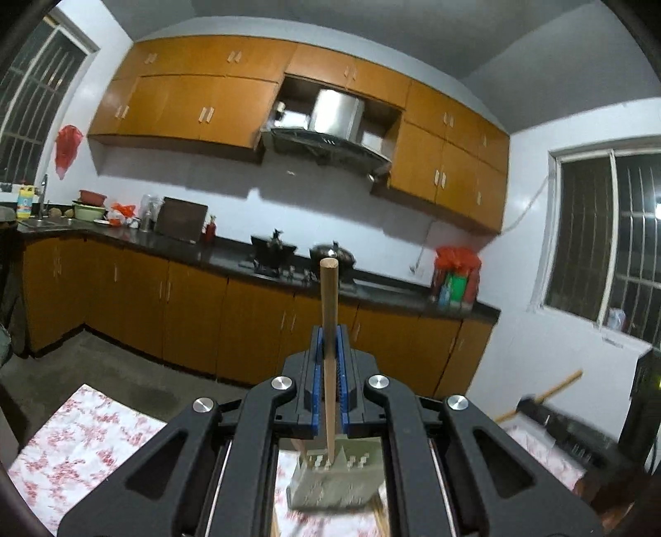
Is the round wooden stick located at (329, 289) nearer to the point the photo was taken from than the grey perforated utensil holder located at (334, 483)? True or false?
True
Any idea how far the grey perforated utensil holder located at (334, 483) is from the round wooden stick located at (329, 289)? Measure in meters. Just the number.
0.32
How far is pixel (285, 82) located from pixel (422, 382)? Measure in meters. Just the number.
2.42
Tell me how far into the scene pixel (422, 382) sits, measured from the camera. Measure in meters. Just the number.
1.65
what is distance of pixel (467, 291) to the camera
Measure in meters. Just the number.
1.97
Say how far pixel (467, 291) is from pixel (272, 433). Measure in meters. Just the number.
2.26
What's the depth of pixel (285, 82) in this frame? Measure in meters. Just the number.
1.49
